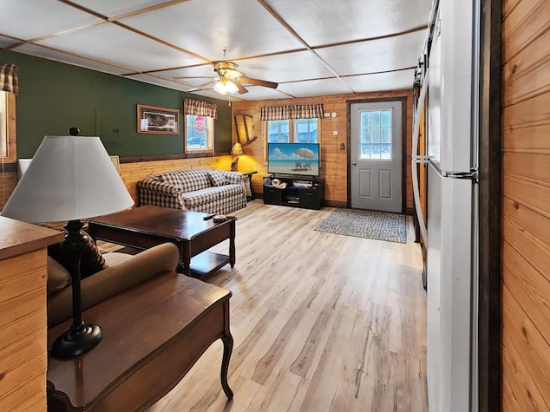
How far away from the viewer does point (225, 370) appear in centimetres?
161

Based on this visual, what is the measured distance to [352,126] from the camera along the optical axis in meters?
6.27

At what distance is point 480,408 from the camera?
861mm

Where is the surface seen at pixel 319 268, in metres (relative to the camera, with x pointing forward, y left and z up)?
(3.38, -0.48, -0.67)

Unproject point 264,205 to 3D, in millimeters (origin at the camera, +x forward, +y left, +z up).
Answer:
(6743, 231, 20)

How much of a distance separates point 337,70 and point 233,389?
4.00 m

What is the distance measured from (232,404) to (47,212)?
4.19 feet

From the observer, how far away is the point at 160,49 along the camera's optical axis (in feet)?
11.2

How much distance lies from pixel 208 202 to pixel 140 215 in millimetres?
1895

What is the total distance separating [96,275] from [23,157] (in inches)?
131

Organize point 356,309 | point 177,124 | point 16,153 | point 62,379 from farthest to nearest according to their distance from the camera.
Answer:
point 177,124
point 16,153
point 356,309
point 62,379

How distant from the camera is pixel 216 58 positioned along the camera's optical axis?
12.2 feet

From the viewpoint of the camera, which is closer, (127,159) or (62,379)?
(62,379)

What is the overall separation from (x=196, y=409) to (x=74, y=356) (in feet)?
2.53

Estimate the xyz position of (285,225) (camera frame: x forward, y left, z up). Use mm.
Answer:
(5159, -178, -311)

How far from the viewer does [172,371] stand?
1245 millimetres

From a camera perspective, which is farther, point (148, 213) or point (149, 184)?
point (149, 184)

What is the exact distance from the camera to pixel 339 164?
21.3ft

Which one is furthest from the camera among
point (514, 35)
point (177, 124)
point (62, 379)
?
point (177, 124)

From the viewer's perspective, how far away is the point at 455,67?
2.78 feet

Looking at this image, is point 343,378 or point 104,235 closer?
point 343,378

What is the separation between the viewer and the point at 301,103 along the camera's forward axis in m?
6.69

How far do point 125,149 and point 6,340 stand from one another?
16.1 ft
